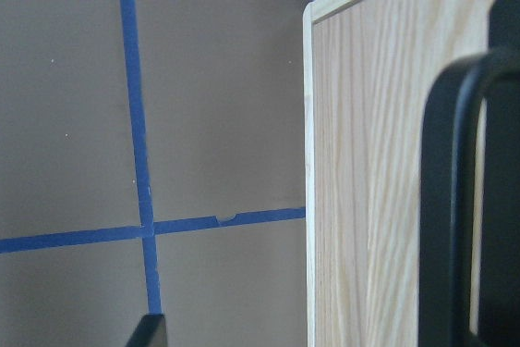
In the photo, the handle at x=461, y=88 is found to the right of the gripper.
